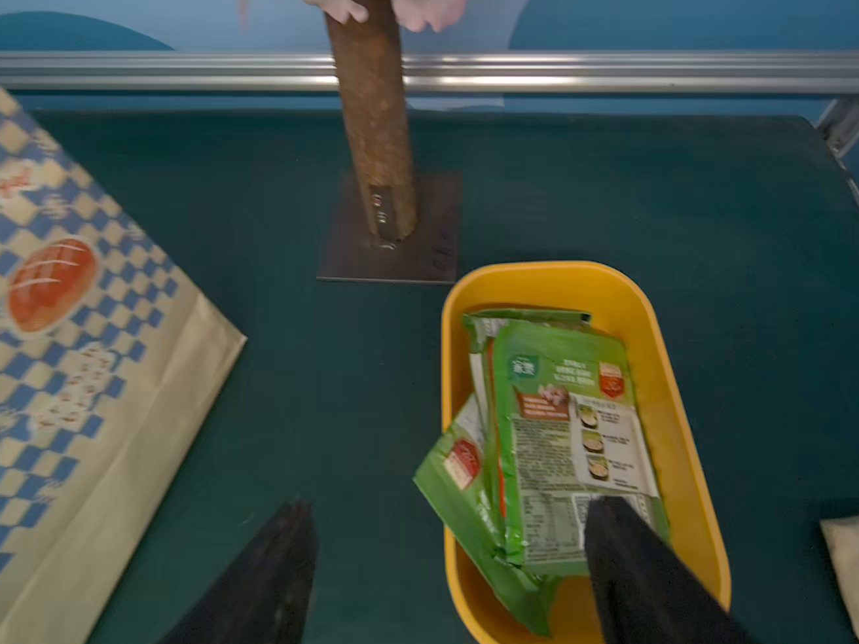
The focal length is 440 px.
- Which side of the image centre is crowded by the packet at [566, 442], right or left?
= right
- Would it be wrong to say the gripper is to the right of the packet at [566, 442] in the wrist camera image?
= yes
